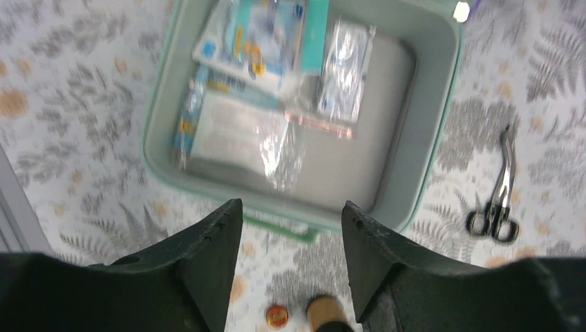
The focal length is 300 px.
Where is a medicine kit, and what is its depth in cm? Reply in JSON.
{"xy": [304, 86], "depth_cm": 31.1}
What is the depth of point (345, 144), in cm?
33.6
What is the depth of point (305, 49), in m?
0.289
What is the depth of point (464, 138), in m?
0.358
